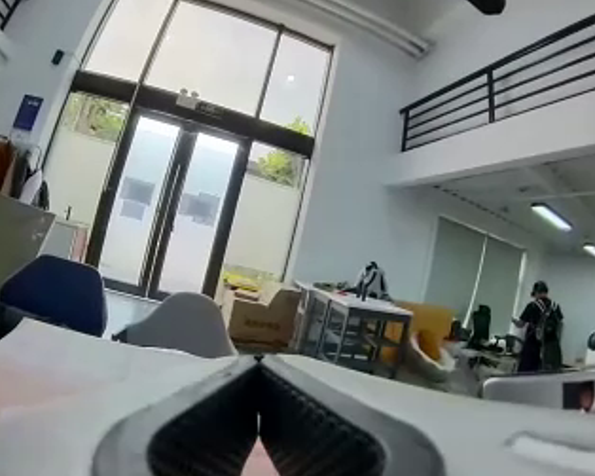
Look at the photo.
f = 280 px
From the lens, point (315, 277) is about 3.95 metres away.
Looking through the camera, point (46, 82) is about 2.46 metres away.
As far as I can tell, point (239, 137) is 3.75 metres from the camera.
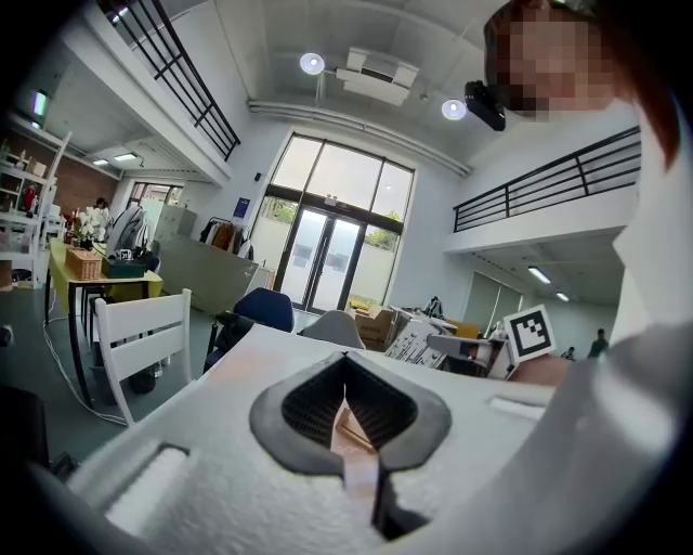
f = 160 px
From the lens, point (298, 252) is about 3.74 metres away.
Looking through the camera, point (465, 244) is about 3.24 metres away.
As far as I can tell, point (354, 120) is 3.13 metres from the camera.
